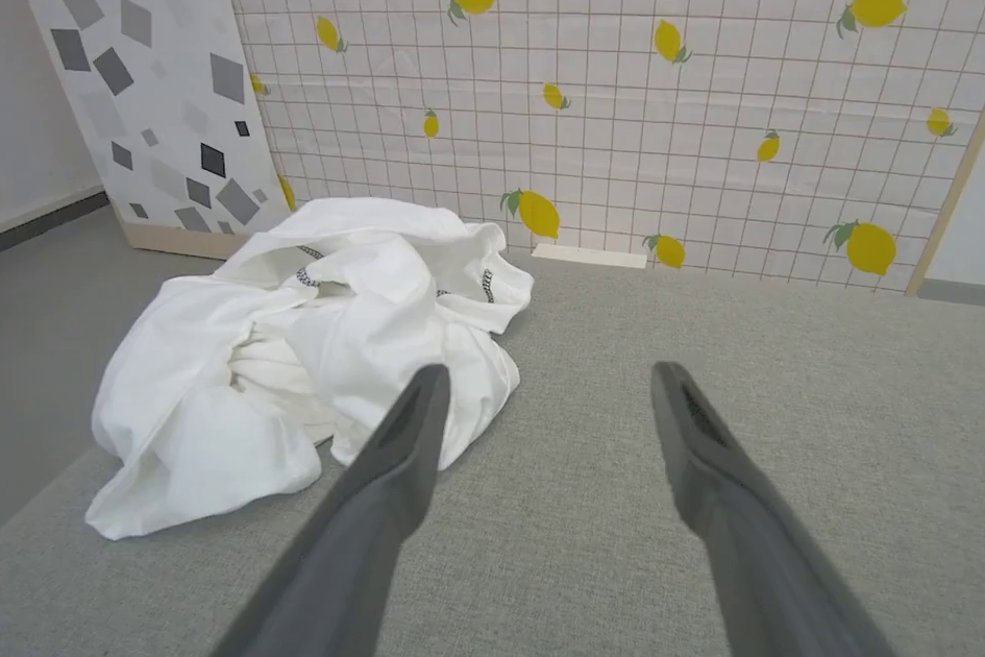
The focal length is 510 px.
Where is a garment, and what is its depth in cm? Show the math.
Pixel: (274, 349)
Opposite edges: (97, 396), (529, 301)
Span in pixels = sqrt((529 - 97)^2 + (396 - 301)^2) = 442 px
True span: about 25.8 cm
Distance from the camera = focal length * true span / span in pixels = 510 * 25.8 / 442 = 29.8 cm
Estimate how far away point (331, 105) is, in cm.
97.7
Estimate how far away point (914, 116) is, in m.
0.75
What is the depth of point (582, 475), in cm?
27.1
